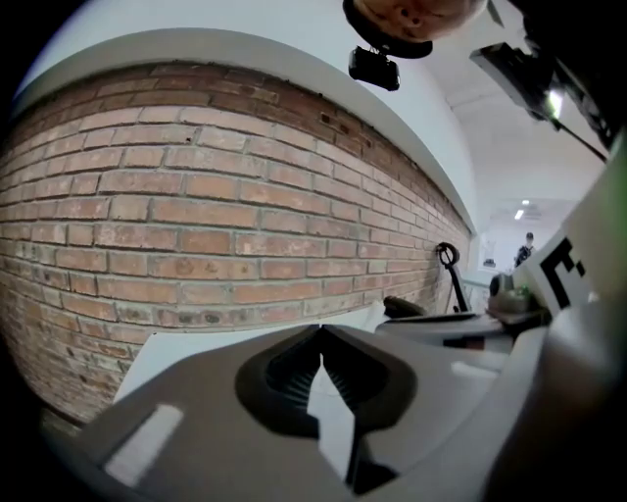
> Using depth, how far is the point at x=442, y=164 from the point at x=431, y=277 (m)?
Somewhere around 0.706m.
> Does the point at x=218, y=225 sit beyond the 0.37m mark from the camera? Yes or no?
no
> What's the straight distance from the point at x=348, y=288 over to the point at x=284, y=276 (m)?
Best guess: 0.217m.
